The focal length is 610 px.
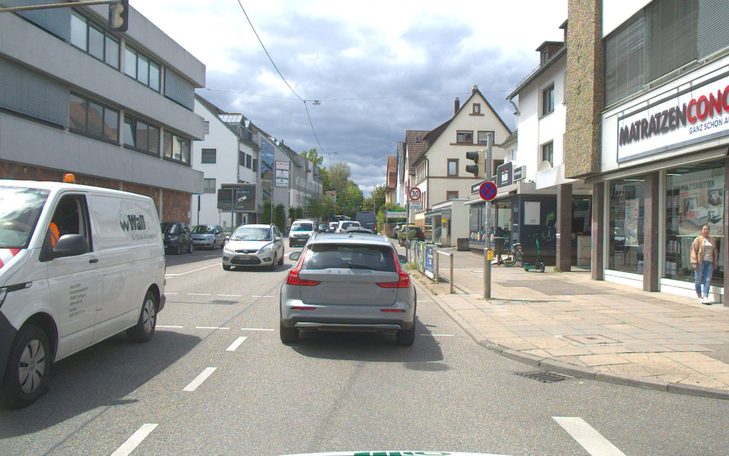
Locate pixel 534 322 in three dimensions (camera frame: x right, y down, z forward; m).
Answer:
(2.74, 1.55, 10.24)

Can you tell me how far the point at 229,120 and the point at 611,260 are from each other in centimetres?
5966

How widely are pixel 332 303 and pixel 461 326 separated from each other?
339 cm

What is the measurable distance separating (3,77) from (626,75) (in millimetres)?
21233

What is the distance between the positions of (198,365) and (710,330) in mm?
7244

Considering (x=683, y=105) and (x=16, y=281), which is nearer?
(x=16, y=281)

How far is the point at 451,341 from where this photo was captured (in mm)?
8816

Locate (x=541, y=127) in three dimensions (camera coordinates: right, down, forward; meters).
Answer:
(8.83, -4.78, 31.74)

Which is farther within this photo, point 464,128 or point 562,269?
point 464,128

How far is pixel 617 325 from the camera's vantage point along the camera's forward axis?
9.82 m

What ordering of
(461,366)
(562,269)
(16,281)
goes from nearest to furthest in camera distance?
(16,281), (461,366), (562,269)

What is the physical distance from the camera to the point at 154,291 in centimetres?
822

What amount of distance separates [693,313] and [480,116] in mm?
47779

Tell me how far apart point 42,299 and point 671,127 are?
12.4m

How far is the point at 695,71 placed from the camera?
12190mm

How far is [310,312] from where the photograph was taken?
24.4 ft

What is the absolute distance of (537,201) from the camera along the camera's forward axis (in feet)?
80.0

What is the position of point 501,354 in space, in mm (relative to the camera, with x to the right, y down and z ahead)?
(1713, 1620, 8024)

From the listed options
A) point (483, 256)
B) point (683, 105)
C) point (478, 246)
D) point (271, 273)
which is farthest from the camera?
point (478, 246)

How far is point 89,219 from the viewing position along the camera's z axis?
7055 millimetres

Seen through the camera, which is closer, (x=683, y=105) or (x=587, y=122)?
(x=683, y=105)

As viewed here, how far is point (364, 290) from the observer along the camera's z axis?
7.56 meters

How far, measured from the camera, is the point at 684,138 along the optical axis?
12586 millimetres
